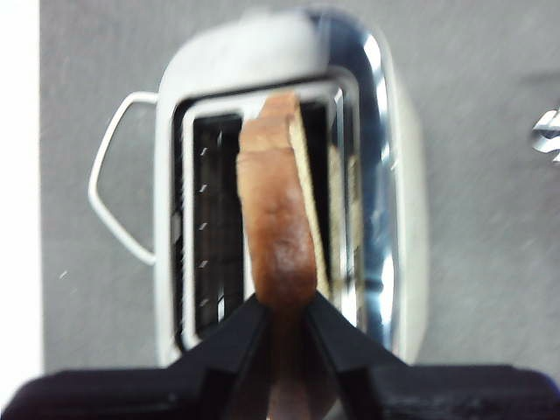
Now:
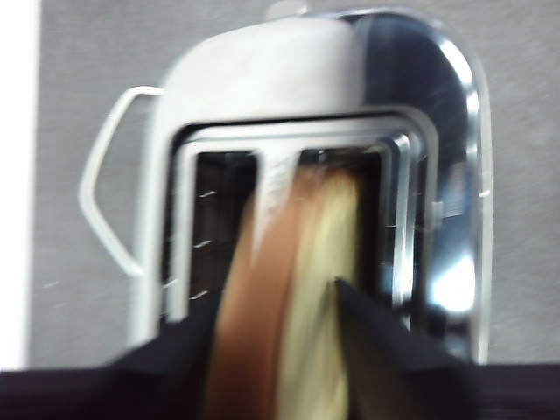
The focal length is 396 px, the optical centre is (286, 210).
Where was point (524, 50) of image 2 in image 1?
[447, 40]
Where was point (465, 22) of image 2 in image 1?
[400, 21]
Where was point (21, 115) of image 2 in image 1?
[28, 127]
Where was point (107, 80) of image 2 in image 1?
[105, 90]
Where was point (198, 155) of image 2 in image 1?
[194, 121]
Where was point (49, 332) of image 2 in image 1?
[61, 321]
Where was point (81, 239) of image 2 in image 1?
[88, 232]
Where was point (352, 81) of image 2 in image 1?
[300, 57]
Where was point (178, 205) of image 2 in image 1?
[182, 160]
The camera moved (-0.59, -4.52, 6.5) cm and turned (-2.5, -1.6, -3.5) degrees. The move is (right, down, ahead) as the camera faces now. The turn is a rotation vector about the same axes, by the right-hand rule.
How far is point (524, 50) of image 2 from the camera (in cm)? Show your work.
In image 1: (447, 40)
Lens distortion: small
With the camera's turn undone = (447, 40) rotated by (2.5, 1.6, 3.5) degrees = (474, 28)
Parallax in x = 474 − 524 = -50 px
Pixels from centre = 474 − 286 = 188 px
Depth = (focal length × move right − pixels from centre × move ahead) ÷ parallax = (396 × (-0.59) − 188 × 6.5) ÷ (-50) = (-233.64 − 1222) ÷ (-50) = -1455.64 ÷ (-50) = 29.1 cm
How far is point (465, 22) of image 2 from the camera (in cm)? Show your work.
In image 1: (400, 21)
Lens distortion: small
With the camera's turn undone = (400, 21) rotated by (2.5, 1.6, 3.5) degrees = (427, 5)
Parallax in x = 427 − 465 = -38 px
Pixels from centre = 427 − 286 = 141 px
Depth = (focal length × move right − pixels from centre × move ahead) ÷ parallax = (396 × (-0.59) − 141 × 6.5) ÷ (-38) = (-233.64 − 916.5) ÷ (-38) = -1150.14 ÷ (-38) = 30.3 cm
